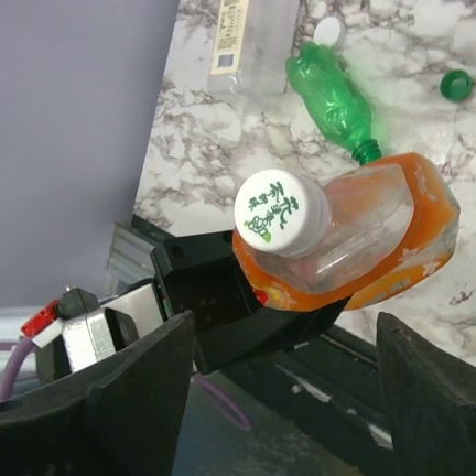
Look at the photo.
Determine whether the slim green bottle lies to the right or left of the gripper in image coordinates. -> Right.
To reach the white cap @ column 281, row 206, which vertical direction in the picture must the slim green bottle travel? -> Down.
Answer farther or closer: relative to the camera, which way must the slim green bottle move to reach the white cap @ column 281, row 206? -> Closer.
